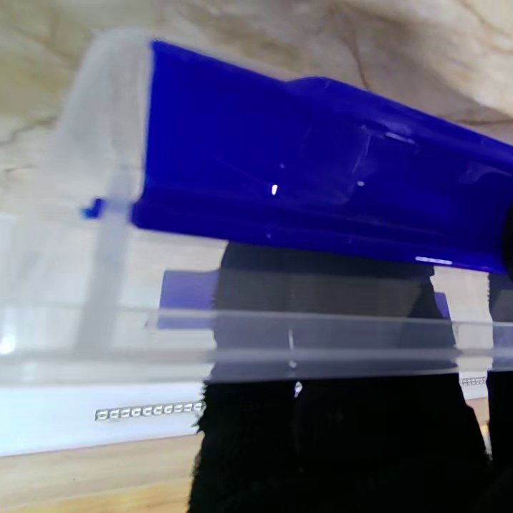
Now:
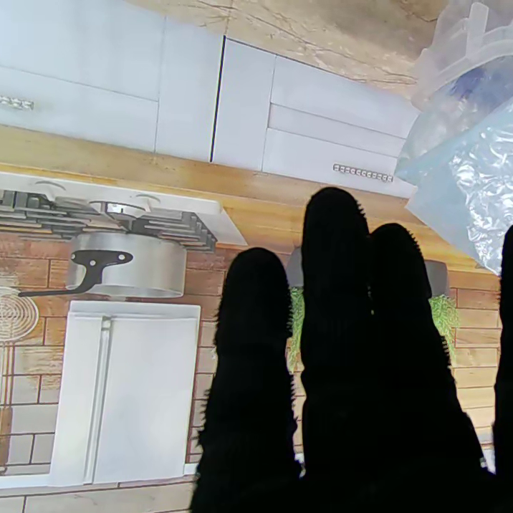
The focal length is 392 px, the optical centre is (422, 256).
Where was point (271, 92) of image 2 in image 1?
out of view
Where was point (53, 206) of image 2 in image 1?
out of view
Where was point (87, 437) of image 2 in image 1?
out of view
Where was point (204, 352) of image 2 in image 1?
out of view
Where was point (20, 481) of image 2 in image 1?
out of view
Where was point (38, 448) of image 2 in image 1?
out of view
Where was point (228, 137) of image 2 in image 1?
out of view
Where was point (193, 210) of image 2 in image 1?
out of view
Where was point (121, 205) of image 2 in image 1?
out of view
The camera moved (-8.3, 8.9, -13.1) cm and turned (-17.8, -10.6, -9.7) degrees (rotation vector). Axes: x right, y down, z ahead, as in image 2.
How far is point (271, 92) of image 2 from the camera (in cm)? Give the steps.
Same point in image 1: out of view, so can't triangulate
Depth ≈ 42.9 cm
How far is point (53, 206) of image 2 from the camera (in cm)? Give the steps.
Same point in image 1: out of view, so can't triangulate
Depth ≈ 35.6 cm
